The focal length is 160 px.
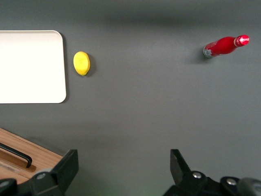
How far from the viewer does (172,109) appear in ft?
2.060

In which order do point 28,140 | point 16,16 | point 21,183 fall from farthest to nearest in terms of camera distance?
point 28,140, point 16,16, point 21,183

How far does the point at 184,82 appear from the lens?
24.16 inches

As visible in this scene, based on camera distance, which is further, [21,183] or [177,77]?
[177,77]

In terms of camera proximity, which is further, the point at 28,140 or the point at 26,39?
the point at 28,140

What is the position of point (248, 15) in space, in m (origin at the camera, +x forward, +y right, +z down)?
(0.586, 0.436, -0.310)

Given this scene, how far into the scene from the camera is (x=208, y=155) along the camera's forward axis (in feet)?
2.159

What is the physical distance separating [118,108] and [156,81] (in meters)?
0.186

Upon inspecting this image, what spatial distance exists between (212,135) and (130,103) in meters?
0.366

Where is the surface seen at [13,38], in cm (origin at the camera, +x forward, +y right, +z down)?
(57.6, -43.8, -21.9)

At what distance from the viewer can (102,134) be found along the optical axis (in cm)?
63.6

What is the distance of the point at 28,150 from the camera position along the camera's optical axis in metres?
0.590

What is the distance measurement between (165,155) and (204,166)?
6.98 inches

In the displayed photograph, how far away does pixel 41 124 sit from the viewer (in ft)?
2.050

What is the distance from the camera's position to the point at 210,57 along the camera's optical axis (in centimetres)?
59.5

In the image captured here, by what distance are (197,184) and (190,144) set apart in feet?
2.019

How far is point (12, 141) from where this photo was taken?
0.597m
